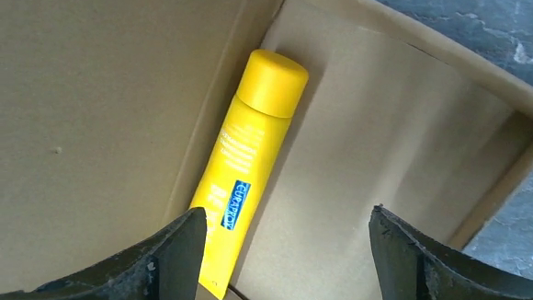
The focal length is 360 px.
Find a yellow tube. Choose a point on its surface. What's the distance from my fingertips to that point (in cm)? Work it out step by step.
Where the fingertips would meet: at (287, 216), depth ≈ 14.9 cm
Yellow tube: at (249, 158), depth ≈ 18.4 cm
Forward = object depth - fingertip depth = 18.4 - 14.9 = 3.5 cm
Right of the fingertips ≈ -2.0 cm
Down from the fingertips ≈ -2.5 cm
Distance = √(forward² + right² + down²) = √(3.5² + (-2.0)² + (-2.5)²) = 4.7 cm
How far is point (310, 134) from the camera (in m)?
0.193
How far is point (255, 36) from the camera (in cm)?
17.6
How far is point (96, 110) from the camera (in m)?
0.127
